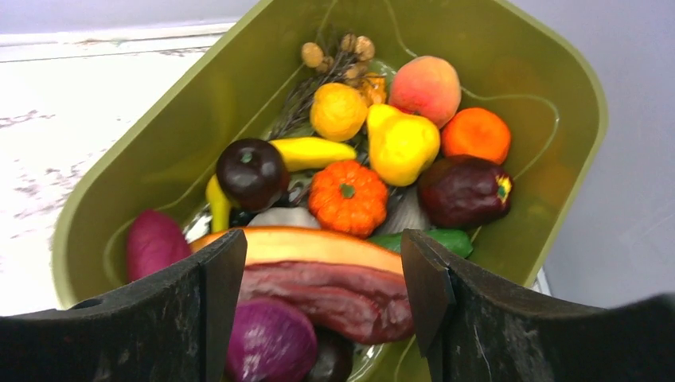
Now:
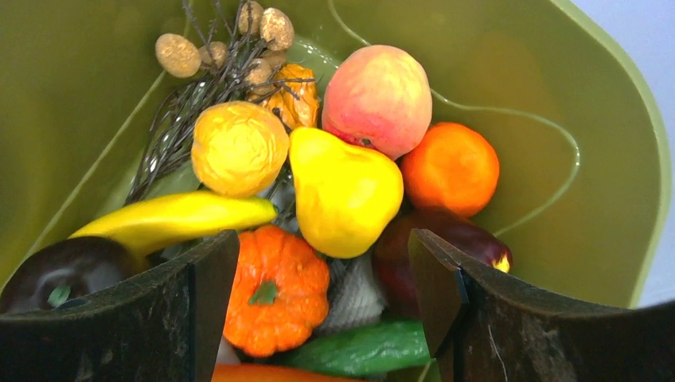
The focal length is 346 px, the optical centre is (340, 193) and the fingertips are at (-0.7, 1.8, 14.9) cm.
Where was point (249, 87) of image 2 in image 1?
[345, 79]
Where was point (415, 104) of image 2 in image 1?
[448, 87]
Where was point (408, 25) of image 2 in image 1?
[446, 45]
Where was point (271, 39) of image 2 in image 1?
[361, 52]
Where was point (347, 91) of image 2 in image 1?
[405, 79]
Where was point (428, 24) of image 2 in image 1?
[457, 42]
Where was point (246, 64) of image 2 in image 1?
[344, 66]
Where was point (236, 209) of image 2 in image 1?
[333, 147]
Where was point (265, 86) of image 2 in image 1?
[355, 79]
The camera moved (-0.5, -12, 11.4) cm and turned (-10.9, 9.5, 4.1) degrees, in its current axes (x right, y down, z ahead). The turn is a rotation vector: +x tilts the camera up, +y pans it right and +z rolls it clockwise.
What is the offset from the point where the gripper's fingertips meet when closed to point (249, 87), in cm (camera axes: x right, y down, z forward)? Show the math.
Match in image 1: (345, 79)
Lens distortion: small
Corrected for the turn = (345, 79) rotated by (10.9, -9.5, -4.1) degrees = (273, 0)
Parallax in y = 0 - 87 = -87 px
Pixels from centre = 0 - 193 = -193 px
Depth = (focal length * move down - pixels from centre * move ahead) / parallax = (346 * (-12) - (-193) * 11.4) / (-87) = (-4152 - (-2200.2)) / (-87) = -1951.8 / (-87) = 22.4 cm
Right of the camera = (x - centre x) * depth / focal length = (249 - 340) * 22.4 / 346 = -5.9 cm
Down from the camera = (y - centre y) * depth / focal length = (87 - 193) * 22.4 / 346 = -6.9 cm
Offset = (right, down, depth) - fingertips = (-5.9, -6.9, 22.4) - (-0.7, 1.8, 14.9) = (-5.2, -8.7, 7.5) cm
Between the fingers? no
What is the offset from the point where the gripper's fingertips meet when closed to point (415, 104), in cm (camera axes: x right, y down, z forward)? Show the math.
Match in image 1: (448, 87)
Lens distortion: small
Corrected for the turn = (448, 87) rotated by (10.9, -9.5, -4.1) degrees = (383, 9)
Parallax in y = 9 - 104 = -95 px
Pixels from centre = 9 - 193 = -184 px
Depth = (focal length * move down - pixels from centre * move ahead) / parallax = (346 * (-12) - (-184) * 11.4) / (-95) = (-4152 - (-2097.6)) / (-95) = -2054.4 / (-95) = 21.6 cm
Right of the camera = (x - centre x) * depth / focal length = (415 - 340) * 21.6 / 346 = 4.7 cm
Down from the camera = (y - centre y) * depth / focal length = (104 - 193) * 21.6 / 346 = -5.6 cm
Offset = (right, down, depth) - fingertips = (4.7, -5.6, 21.6) - (-0.7, 1.8, 14.9) = (5.4, -7.4, 6.7) cm
Between the fingers? no
